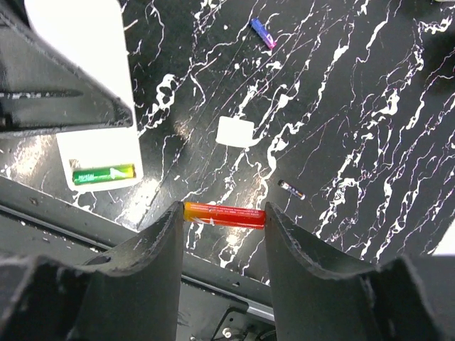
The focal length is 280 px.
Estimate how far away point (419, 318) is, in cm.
3.4
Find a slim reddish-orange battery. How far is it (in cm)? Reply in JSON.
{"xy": [234, 217], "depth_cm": 14.4}
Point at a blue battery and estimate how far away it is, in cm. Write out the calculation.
Pixel: (254, 23)
Endpoints: (252, 19), (274, 47)
Apparent span = sqrt((274 - 252)^2 + (47 - 19)^2) = 36 px
Actual span: about 4.4 cm
Distance = focal length * actual span / apparent span = 280 * 4.4 / 36 = 34.2 cm
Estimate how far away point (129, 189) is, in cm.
36.0
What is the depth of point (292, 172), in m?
0.416
